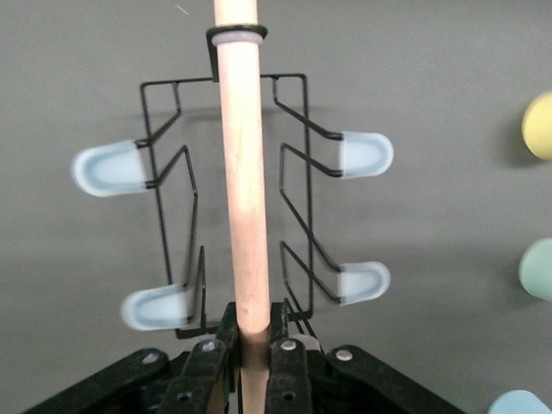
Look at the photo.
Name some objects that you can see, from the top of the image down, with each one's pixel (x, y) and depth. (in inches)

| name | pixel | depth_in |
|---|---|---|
| light blue round object | [362, 154] | 5.6 |
| light blue round object | [116, 168] | 5.0 |
| black wire rack | [300, 316] | 14.5 |

